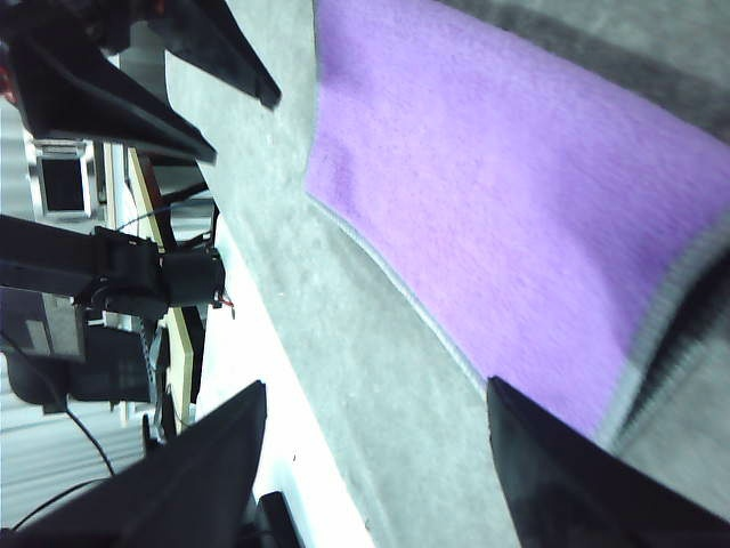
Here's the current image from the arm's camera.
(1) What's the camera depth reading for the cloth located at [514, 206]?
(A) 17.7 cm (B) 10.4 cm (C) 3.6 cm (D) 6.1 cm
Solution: A
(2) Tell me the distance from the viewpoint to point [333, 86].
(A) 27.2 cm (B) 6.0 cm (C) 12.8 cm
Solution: A
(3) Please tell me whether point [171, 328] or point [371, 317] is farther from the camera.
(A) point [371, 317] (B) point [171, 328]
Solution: B
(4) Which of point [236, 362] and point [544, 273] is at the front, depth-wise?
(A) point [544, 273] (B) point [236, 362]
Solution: A
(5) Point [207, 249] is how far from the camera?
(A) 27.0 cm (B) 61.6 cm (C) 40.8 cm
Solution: B
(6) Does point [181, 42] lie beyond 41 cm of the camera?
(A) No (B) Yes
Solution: A
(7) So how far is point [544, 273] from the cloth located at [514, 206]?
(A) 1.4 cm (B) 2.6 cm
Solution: B
